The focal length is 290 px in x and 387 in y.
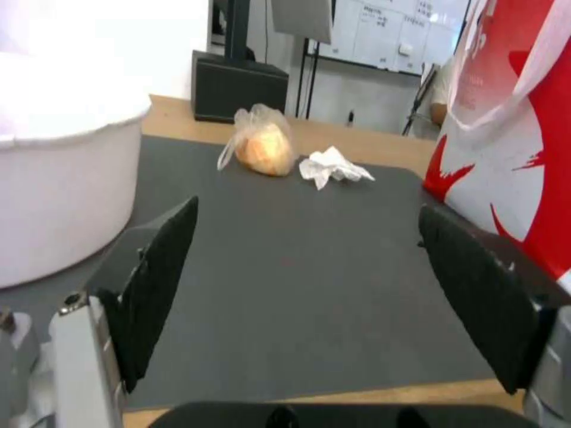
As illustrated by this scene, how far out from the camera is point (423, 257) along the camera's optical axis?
35.5 centimetres

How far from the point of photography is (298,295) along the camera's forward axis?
0.872 ft

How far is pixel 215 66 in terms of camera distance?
58.6 centimetres

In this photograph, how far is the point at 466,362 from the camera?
0.236 m

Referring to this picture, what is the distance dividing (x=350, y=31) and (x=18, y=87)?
2.844m

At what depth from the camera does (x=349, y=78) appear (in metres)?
3.144

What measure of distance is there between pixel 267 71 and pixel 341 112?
2.795 m

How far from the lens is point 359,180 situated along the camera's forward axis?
1.707 ft

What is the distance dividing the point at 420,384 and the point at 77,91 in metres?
0.407

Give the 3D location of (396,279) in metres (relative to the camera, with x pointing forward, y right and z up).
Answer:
(0.311, 0.120, -0.052)

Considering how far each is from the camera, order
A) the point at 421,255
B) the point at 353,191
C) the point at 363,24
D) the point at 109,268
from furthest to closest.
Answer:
1. the point at 363,24
2. the point at 353,191
3. the point at 421,255
4. the point at 109,268

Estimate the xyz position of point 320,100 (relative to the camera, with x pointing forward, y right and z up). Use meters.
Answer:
(3.155, 0.391, 0.945)

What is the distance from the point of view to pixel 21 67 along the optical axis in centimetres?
29.9

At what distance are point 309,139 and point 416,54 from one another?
2933 millimetres

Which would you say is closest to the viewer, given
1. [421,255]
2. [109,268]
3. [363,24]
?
[109,268]

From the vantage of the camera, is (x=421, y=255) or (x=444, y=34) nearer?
(x=421, y=255)

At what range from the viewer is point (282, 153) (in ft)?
1.457

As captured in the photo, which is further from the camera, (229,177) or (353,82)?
(353,82)

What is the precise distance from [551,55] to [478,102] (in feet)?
0.315

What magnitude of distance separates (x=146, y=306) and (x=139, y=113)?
0.630 feet

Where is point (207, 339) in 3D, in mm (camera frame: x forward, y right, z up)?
(214, -58, -69)

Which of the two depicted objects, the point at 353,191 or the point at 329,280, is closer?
the point at 329,280

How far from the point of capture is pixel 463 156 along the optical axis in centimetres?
42.7
